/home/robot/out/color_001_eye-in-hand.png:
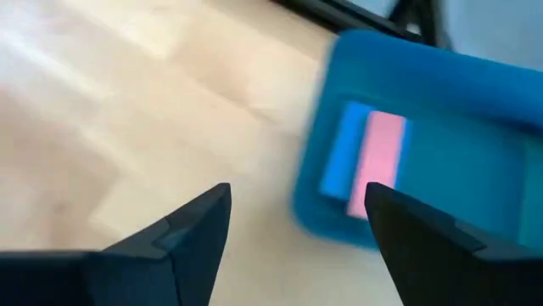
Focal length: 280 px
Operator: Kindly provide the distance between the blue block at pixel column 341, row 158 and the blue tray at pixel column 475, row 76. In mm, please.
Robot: Approximately 100 mm.
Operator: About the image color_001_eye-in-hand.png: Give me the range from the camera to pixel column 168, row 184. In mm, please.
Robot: Approximately 220 mm.
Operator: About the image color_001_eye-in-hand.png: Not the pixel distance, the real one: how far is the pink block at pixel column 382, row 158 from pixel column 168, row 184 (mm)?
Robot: Approximately 163 mm.
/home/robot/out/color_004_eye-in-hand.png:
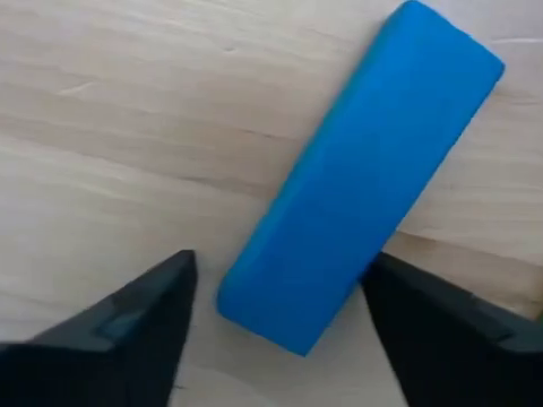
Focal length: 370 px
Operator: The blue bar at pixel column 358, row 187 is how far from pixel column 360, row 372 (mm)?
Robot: Approximately 65 mm.
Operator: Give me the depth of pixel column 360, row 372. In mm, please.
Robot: Approximately 119 mm.
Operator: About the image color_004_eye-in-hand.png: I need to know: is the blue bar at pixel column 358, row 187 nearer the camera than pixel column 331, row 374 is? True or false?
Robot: True.
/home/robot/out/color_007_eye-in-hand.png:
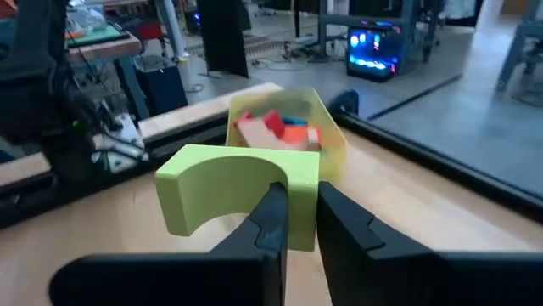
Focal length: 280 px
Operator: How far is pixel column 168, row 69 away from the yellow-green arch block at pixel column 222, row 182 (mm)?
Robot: Approximately 2031 mm.
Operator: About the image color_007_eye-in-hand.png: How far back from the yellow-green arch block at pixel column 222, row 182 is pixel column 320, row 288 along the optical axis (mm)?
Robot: Approximately 109 mm.
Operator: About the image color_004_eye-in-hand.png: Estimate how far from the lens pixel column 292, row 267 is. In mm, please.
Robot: Approximately 97 mm.
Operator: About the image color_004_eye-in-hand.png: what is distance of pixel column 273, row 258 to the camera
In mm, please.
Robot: Approximately 96 mm.
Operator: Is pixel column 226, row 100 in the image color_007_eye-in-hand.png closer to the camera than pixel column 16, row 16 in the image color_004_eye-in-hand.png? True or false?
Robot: False.
